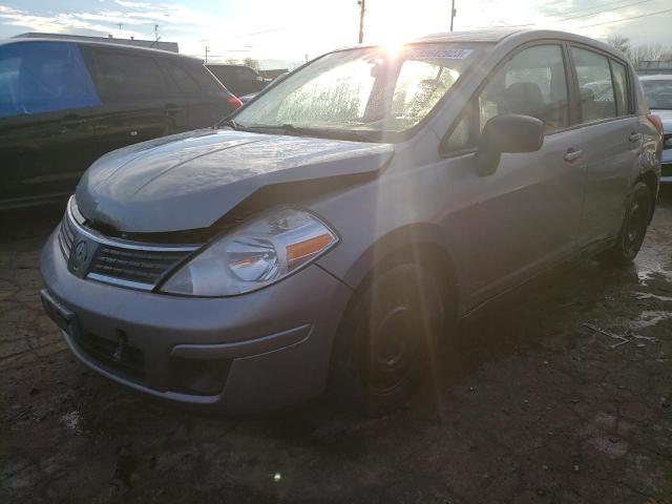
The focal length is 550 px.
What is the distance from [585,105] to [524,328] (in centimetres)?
146

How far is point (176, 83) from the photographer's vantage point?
5637mm

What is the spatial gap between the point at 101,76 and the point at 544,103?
3.99 m

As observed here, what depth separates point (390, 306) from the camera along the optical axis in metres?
2.23

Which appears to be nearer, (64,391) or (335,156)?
(335,156)

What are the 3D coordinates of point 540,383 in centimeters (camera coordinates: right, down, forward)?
(102, 66, 273)

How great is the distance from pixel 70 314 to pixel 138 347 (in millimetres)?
360

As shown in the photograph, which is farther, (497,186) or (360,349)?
(497,186)

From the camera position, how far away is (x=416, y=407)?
2.51 metres

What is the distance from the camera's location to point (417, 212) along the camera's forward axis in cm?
224

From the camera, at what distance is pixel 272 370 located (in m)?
1.90

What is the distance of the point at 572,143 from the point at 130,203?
250 centimetres

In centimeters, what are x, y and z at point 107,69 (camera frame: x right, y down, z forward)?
(-216, -172, 518)

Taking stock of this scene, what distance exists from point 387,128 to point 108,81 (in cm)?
369

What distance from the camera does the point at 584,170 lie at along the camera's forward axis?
3.32m

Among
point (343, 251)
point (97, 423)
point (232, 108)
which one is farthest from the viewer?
point (232, 108)

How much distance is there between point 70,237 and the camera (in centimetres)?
237

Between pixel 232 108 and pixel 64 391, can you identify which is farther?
pixel 232 108

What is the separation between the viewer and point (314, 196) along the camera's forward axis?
208 cm

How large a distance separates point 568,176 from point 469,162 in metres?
0.95

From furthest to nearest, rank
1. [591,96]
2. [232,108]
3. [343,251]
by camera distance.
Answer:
[232,108] > [591,96] > [343,251]

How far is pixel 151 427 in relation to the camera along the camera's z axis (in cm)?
236

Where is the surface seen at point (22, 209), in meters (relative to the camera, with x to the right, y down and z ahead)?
(-2.73, -0.37, 4.78)
